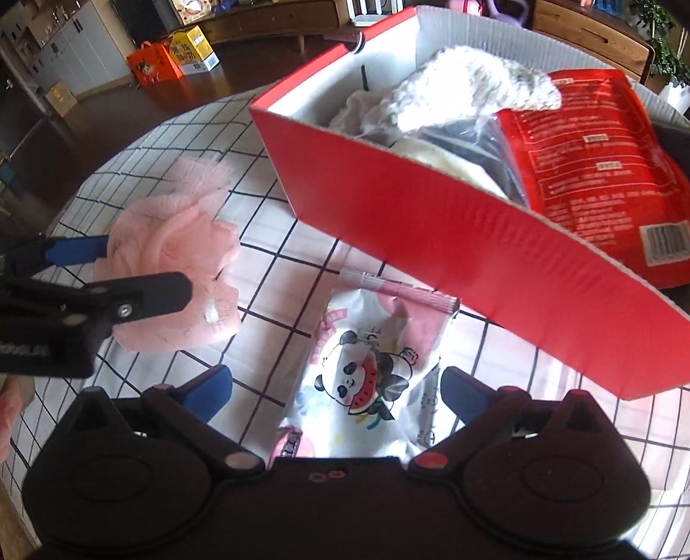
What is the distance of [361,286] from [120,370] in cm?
20.2

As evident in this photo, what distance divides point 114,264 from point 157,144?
0.901 feet

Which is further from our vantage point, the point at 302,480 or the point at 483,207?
the point at 483,207

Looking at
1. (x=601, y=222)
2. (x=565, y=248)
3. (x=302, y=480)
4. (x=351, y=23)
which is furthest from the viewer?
(x=351, y=23)

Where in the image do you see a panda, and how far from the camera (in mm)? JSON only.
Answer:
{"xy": [371, 366], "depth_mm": 167}

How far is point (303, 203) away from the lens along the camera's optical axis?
0.21 meters

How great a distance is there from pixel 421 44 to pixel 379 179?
0.709 ft

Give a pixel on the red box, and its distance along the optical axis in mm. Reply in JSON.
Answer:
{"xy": [431, 241], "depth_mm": 148}

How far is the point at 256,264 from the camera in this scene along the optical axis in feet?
0.75

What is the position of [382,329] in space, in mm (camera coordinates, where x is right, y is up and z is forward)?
(24, -20, 174)

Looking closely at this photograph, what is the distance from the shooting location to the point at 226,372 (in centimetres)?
11.9

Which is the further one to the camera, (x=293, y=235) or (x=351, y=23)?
(x=351, y=23)

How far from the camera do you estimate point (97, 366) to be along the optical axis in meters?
0.22

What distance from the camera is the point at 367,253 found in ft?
0.71

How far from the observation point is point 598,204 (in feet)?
0.40

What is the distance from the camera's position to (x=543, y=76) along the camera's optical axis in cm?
12.4

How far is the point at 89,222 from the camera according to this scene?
0.991 feet

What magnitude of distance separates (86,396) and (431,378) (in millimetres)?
152

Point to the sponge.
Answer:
[181,267]

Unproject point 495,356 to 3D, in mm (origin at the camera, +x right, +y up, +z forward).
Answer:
(95, -38, 174)
